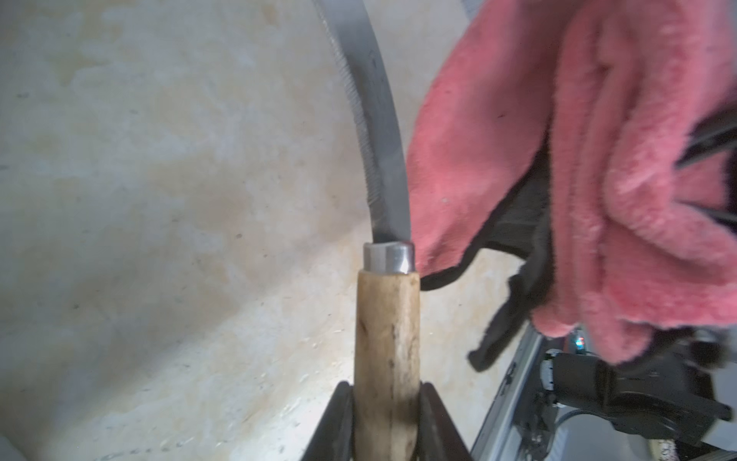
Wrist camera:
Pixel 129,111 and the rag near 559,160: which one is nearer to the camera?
rag near 559,160
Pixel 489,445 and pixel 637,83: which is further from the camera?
pixel 489,445
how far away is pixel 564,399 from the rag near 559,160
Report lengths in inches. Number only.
15.4
